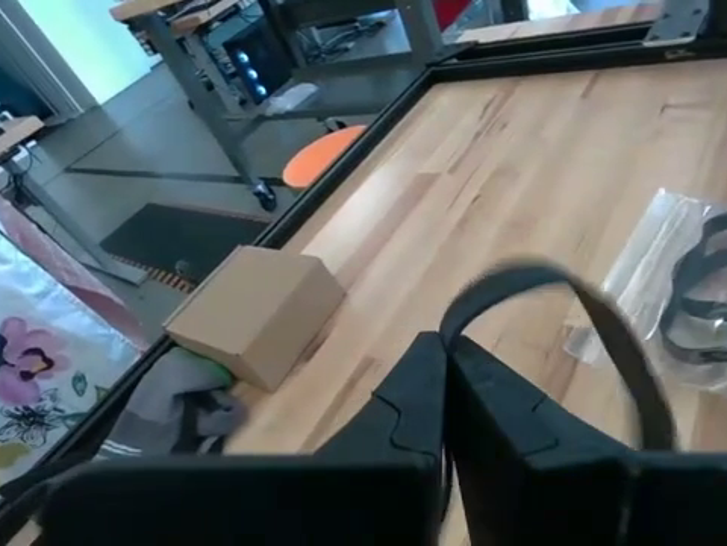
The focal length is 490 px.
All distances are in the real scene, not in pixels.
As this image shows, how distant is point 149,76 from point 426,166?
574.8 centimetres

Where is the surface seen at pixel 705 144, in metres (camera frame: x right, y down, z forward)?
(0.293, -0.110, 0.396)

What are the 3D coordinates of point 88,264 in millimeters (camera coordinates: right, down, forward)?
(-1441, -43, 2689)

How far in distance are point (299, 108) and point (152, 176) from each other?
173.0 cm

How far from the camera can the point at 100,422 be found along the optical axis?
0.42 metres

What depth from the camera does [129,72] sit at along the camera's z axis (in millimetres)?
5254

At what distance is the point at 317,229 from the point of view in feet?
1.77

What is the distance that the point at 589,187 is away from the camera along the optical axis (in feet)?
1.36

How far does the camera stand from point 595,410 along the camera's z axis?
275 millimetres

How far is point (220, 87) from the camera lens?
11.895 feet

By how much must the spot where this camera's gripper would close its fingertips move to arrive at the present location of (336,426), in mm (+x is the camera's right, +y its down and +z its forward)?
(-37, 87, 234)

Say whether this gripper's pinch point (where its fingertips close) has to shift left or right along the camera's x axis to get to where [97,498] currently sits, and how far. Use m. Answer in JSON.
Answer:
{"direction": "left", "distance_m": 0.037}

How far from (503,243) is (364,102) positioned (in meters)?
1.68

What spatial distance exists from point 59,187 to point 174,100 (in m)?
1.28

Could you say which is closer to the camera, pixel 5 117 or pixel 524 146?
pixel 524 146

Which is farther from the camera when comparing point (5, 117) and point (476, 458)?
point (5, 117)

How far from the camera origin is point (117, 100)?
5.62 metres

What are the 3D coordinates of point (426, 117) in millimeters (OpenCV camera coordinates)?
(83, -203, 638)

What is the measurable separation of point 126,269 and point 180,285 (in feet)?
1.70

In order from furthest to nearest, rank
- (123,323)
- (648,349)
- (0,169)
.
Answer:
(0,169)
(123,323)
(648,349)

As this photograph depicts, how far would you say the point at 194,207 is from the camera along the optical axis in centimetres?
281.7

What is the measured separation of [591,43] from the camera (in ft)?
1.92

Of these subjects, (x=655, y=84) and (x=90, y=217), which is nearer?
(x=655, y=84)

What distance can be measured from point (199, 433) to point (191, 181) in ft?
9.75

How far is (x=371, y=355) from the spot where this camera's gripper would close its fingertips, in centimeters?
27.2

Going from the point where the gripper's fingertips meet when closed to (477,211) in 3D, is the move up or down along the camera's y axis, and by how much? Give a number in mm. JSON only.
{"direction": "up", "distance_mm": 77}

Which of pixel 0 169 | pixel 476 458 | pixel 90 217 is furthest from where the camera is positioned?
pixel 90 217
